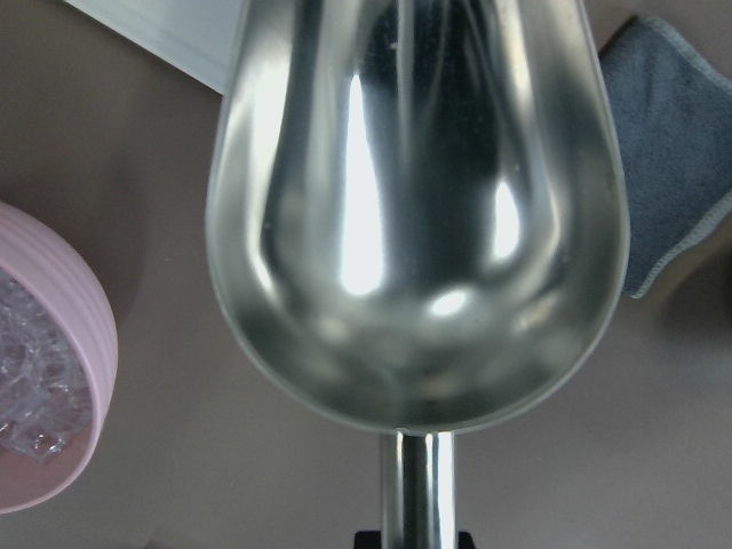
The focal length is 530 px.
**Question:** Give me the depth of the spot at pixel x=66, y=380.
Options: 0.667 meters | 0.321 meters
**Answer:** 0.321 meters

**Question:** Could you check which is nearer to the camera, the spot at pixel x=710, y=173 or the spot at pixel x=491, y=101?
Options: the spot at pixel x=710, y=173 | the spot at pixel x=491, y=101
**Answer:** the spot at pixel x=491, y=101

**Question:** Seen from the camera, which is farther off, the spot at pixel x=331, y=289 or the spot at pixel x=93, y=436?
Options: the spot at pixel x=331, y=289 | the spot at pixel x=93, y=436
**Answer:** the spot at pixel x=93, y=436

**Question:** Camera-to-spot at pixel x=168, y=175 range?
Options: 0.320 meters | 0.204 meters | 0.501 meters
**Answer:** 0.320 meters

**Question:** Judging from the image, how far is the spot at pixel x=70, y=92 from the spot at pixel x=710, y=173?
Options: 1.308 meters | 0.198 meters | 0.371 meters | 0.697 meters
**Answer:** 0.371 meters

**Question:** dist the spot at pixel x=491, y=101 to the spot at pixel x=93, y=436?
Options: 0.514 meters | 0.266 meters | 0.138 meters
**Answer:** 0.266 meters

